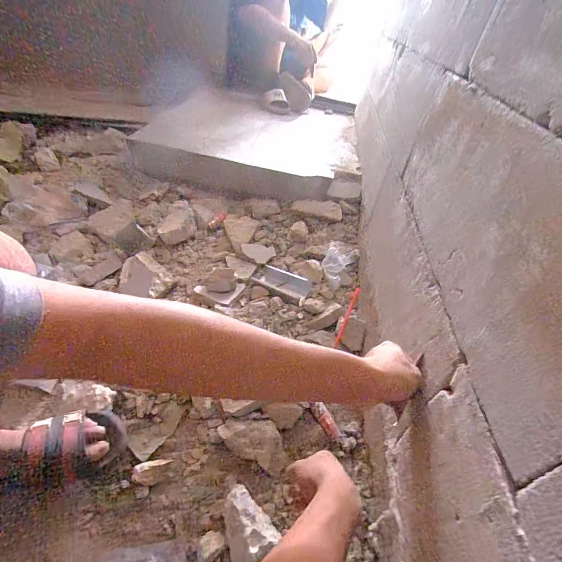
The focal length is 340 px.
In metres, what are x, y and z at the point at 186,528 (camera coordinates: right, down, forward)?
(-0.142, 0.369, 0.500)

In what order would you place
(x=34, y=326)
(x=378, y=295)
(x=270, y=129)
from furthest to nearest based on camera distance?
(x=270, y=129), (x=378, y=295), (x=34, y=326)

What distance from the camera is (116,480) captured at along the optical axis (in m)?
0.53

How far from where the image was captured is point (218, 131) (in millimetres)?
1139

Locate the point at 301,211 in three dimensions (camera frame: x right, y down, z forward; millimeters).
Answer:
(64, -219, 1052)

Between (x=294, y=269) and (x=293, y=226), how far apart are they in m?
0.17

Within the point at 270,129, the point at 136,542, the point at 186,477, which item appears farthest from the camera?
the point at 270,129

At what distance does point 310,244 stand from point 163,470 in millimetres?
699

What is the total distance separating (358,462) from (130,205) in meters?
0.94

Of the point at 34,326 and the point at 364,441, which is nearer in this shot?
the point at 34,326

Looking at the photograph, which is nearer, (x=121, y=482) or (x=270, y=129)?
(x=121, y=482)

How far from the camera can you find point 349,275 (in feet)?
3.06

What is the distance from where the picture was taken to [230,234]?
1022 millimetres

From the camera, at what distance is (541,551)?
0.21 metres

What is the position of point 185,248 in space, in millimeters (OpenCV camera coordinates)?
(-273, -93, 958)

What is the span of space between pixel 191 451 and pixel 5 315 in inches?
18.58

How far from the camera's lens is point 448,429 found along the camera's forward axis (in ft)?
1.12

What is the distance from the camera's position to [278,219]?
3.460 ft

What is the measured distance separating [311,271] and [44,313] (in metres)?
0.77

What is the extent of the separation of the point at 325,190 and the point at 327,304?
1.387 ft

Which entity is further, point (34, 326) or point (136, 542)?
point (136, 542)

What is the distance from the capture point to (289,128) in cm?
124.0

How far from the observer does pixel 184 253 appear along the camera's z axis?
0.95 meters
